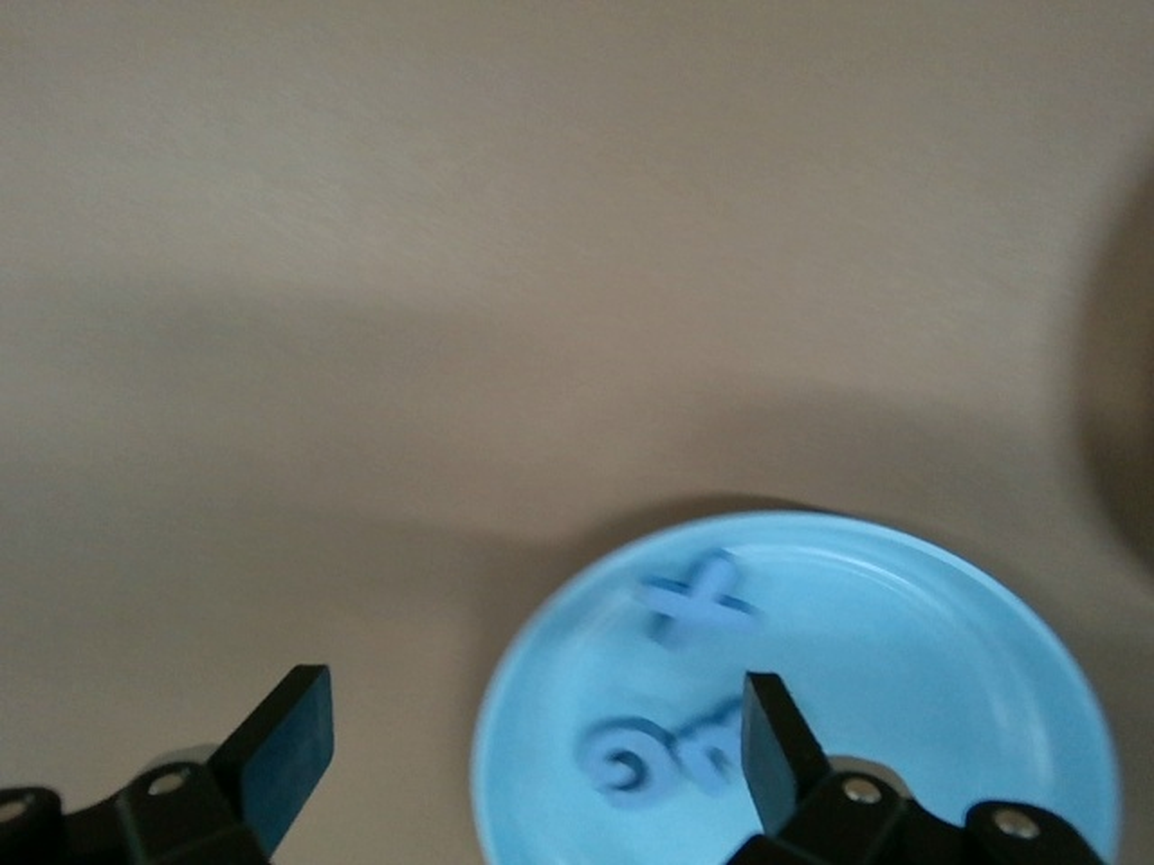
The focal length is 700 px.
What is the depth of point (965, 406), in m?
0.217
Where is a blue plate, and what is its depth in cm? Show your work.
Position in the image: (920, 671)
Edges: (489, 691), (1086, 683)
Size in pixels = sqrt((1086 - 489)^2 + (691 - 683)^2) = 597 px
True size ≈ 17.8 cm
Depth = focal length * true size / size in pixels = 700 * 17.8 / 597 = 20.9 cm
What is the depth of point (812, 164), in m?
0.211
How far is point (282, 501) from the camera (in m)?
0.251
